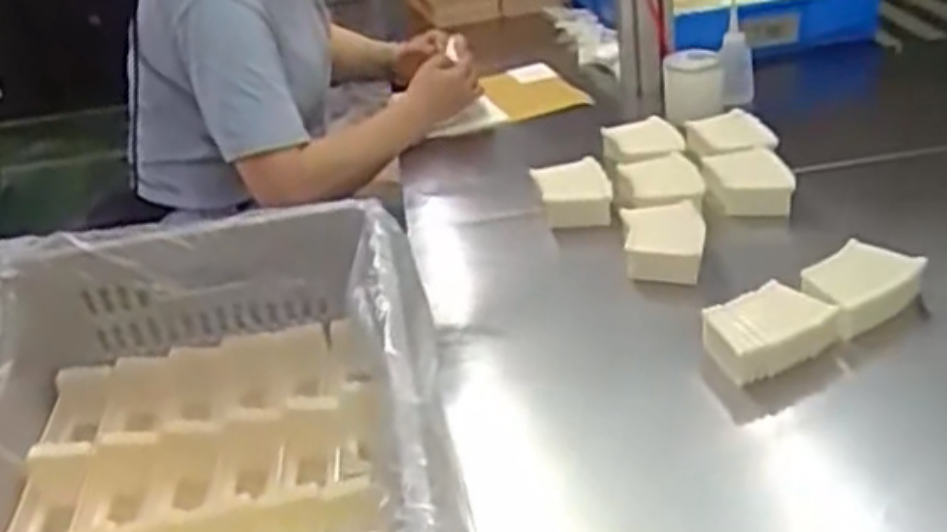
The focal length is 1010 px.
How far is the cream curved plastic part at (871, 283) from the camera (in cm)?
97.4
